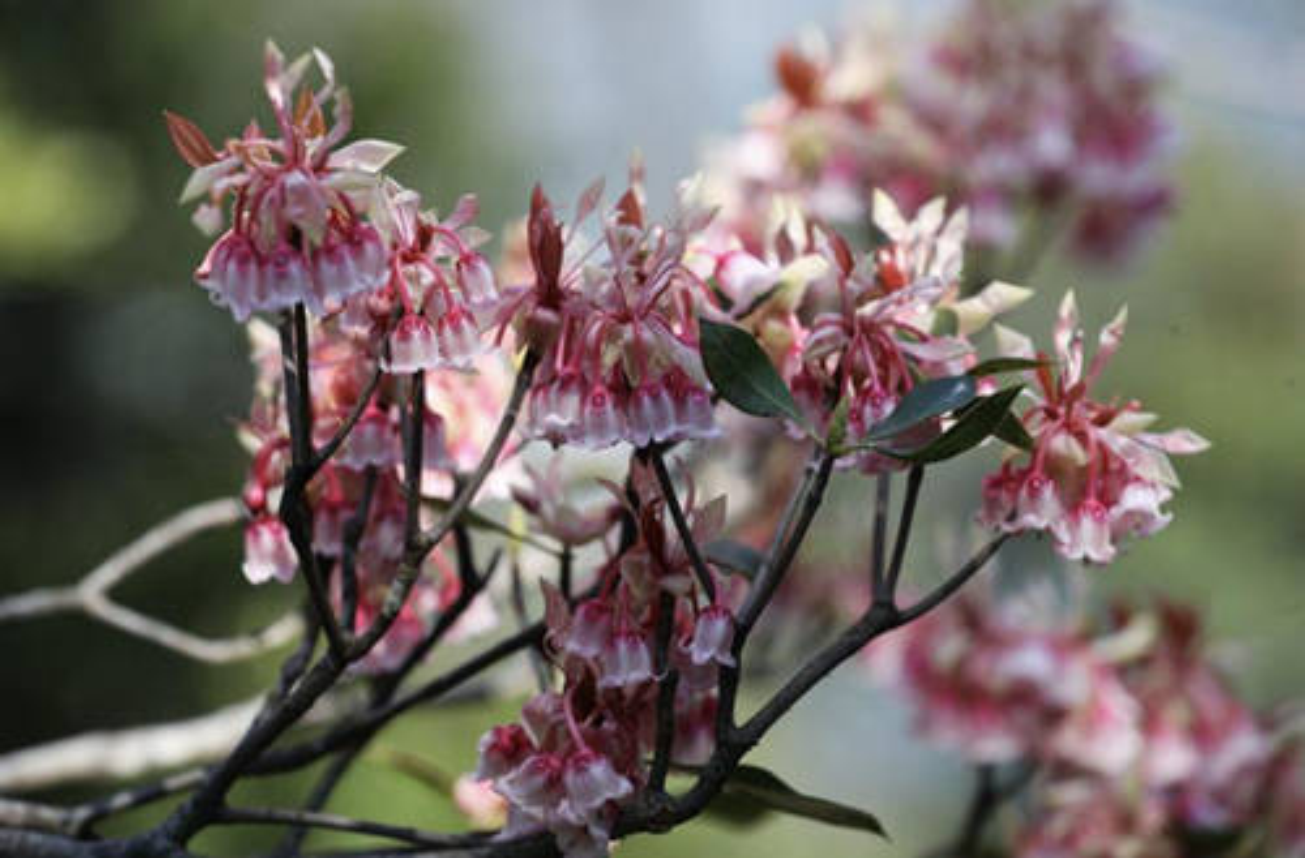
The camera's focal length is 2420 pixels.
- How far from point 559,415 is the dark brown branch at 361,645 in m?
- 0.046 m
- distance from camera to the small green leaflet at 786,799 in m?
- 0.398 m
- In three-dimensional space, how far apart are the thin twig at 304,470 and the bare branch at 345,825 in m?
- 0.061 m
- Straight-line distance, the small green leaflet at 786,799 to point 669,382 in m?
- 0.077 m
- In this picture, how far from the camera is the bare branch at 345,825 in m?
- 0.382 m
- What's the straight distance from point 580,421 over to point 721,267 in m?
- 0.061 m
